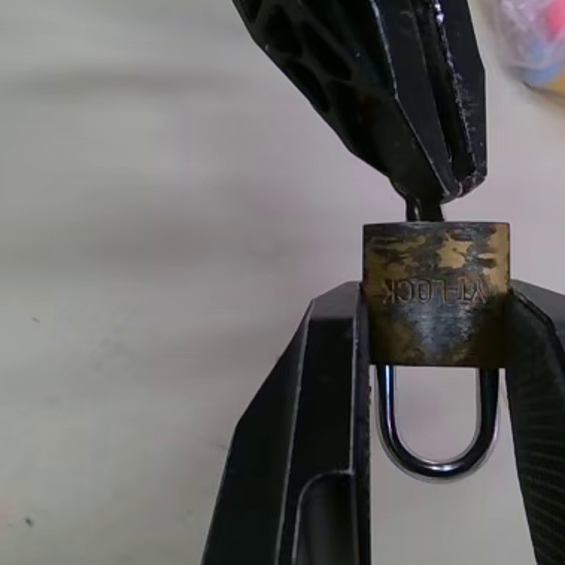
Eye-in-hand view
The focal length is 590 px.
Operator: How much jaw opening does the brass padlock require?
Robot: Approximately 2.3 centimeters
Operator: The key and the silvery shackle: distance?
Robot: Approximately 4.6 centimeters
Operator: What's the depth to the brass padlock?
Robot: Approximately 9.6 centimeters
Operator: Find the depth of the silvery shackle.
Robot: Approximately 10.4 centimeters
